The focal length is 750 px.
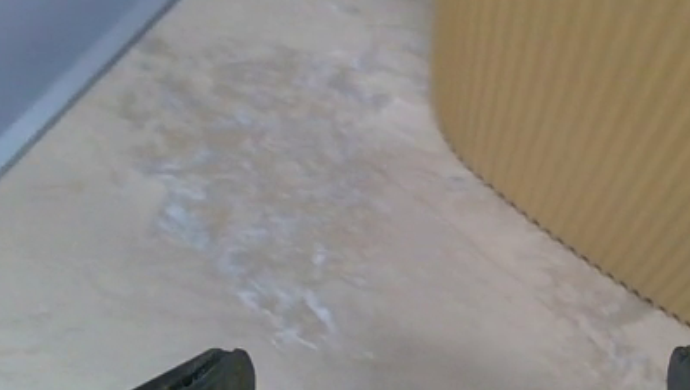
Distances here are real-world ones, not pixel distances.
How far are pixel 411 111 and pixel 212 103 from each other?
7.2 cm

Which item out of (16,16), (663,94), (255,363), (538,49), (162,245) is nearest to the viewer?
(663,94)

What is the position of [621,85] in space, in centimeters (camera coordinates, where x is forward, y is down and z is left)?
(17.6, -2.7, -6.8)

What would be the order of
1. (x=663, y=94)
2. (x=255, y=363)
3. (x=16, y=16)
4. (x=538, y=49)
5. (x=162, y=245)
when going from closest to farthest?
(x=663, y=94) → (x=538, y=49) → (x=255, y=363) → (x=162, y=245) → (x=16, y=16)

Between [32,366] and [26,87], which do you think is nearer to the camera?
[32,366]

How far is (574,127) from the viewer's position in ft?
0.667

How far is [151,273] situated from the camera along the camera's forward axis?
25.3 cm

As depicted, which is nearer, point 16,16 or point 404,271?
point 404,271

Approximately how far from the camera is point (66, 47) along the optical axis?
0.979 feet

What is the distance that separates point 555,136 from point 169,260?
13.0cm

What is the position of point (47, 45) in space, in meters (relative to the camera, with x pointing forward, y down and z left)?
(0.295, -0.052, 0.103)

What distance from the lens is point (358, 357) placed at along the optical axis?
9.29 inches

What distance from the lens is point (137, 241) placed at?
259mm

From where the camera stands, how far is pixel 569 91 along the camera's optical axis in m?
0.193

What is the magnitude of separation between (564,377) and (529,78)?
3.79 inches

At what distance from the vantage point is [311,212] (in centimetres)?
26.3

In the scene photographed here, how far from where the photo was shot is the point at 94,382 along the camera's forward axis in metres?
0.236

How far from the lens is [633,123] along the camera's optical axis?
184mm

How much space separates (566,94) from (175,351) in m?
0.140

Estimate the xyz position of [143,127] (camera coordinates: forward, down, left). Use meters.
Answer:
(0.282, -0.023, 0.068)

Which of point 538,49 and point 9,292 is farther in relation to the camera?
point 9,292

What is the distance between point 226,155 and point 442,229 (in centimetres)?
8.0

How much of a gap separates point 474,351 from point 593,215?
5.8cm
